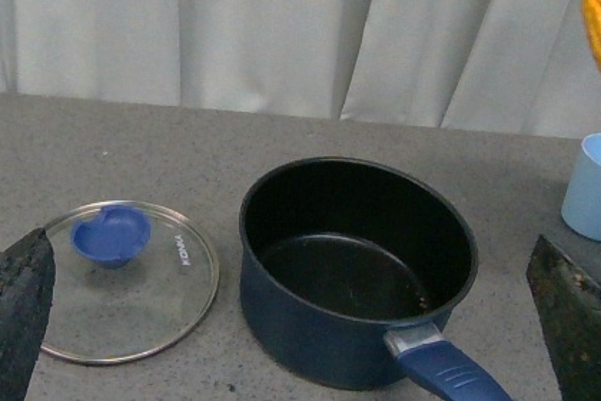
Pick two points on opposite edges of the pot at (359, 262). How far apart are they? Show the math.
True span: about 13.5 cm
Edges: (384, 385), (464, 222)
Span in the image = sqrt((464 - 384)^2 + (385 - 222)^2) = 182 px
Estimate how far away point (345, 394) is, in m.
0.397
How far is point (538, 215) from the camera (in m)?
0.588
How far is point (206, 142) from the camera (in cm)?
65.7
